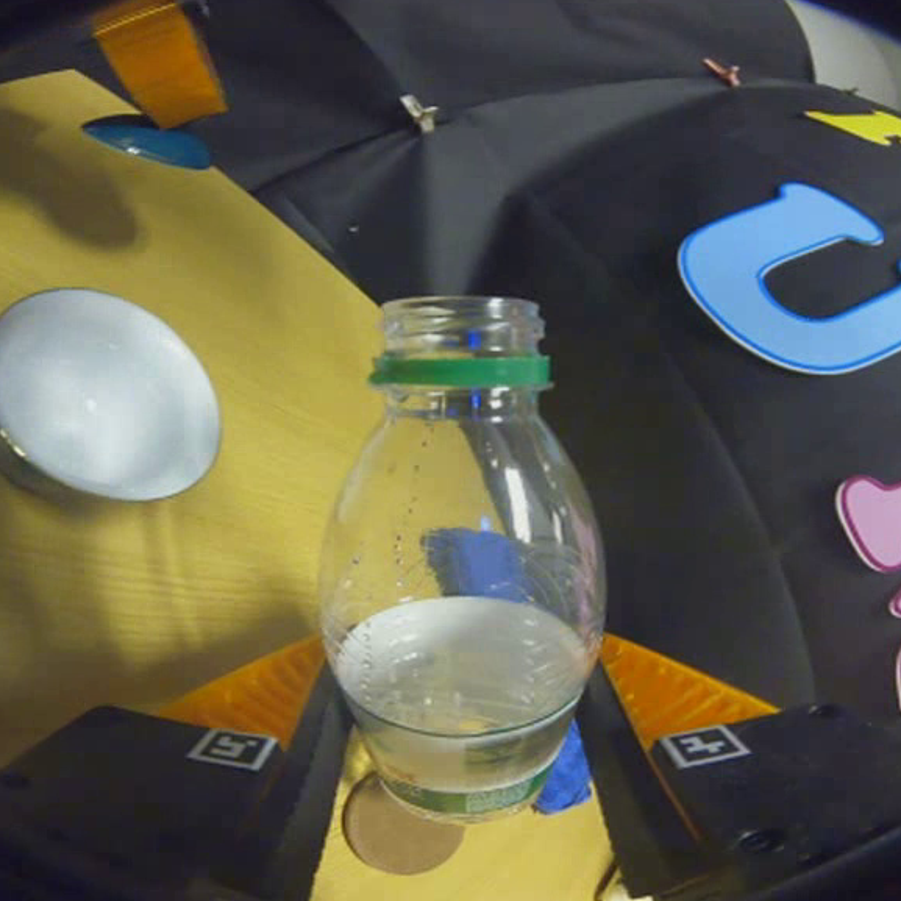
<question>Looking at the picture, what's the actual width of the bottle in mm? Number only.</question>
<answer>58</answer>
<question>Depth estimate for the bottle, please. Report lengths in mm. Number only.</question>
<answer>93</answer>
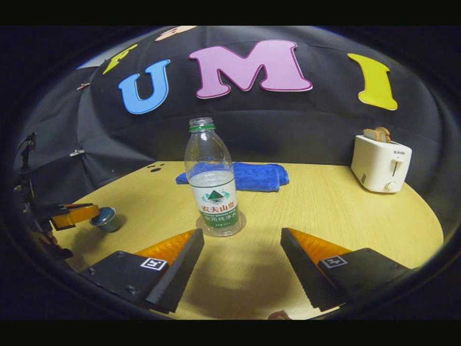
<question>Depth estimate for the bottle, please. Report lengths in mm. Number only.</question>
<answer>191</answer>
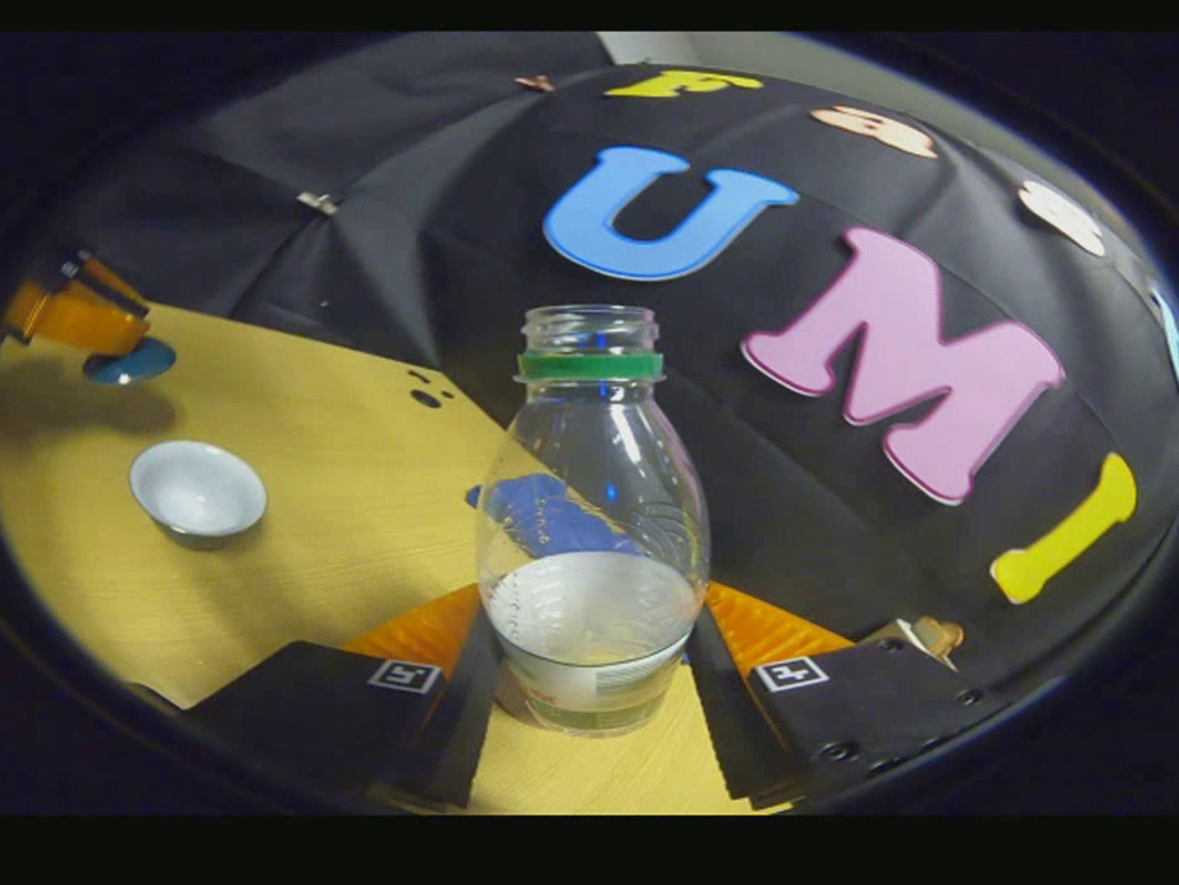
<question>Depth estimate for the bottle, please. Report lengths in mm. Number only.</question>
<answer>93</answer>
